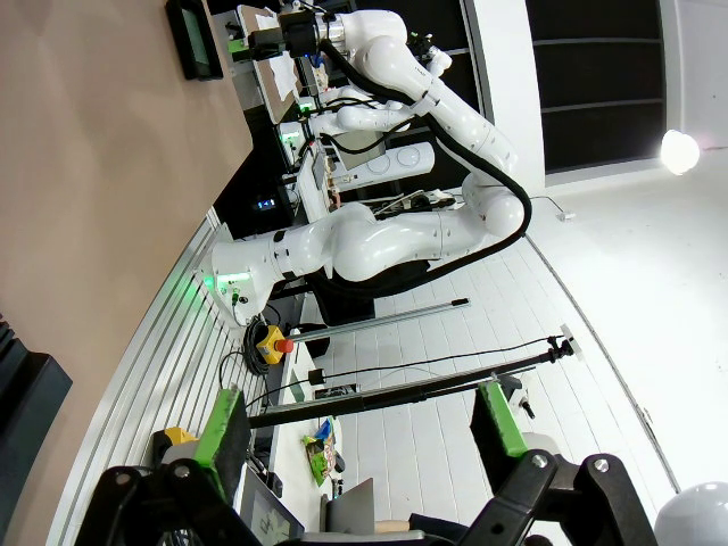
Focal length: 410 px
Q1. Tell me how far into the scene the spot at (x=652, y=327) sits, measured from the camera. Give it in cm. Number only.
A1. 263.4

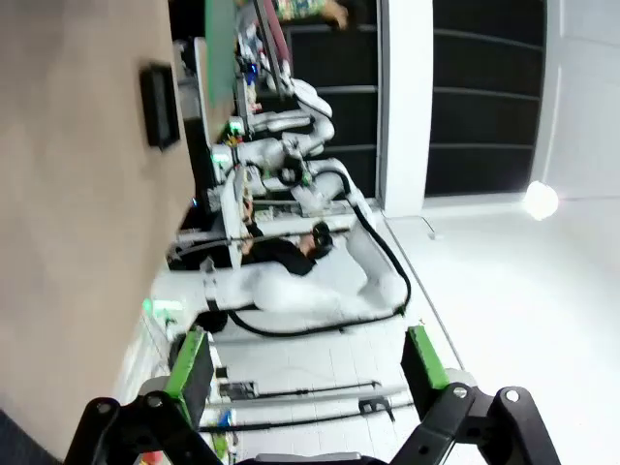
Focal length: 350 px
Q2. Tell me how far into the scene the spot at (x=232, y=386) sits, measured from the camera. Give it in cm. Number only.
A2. 127.9

